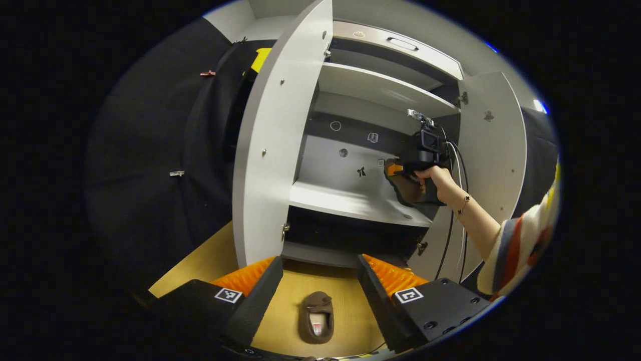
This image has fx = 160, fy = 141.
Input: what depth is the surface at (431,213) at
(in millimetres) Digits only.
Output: 432
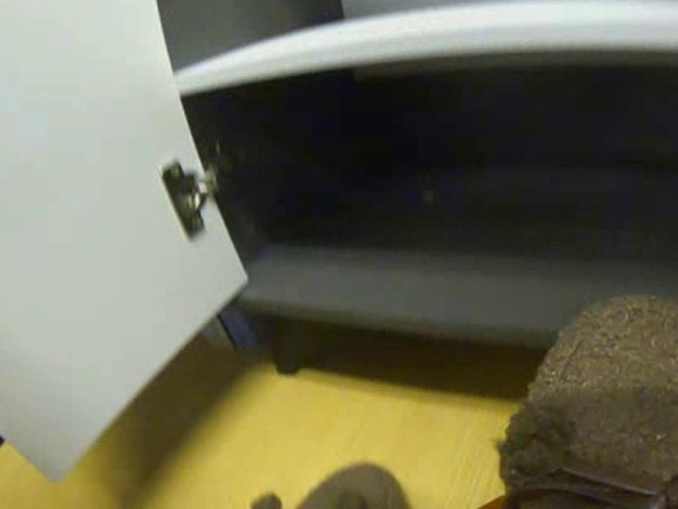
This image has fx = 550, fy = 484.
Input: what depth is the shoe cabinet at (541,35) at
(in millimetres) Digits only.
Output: 226
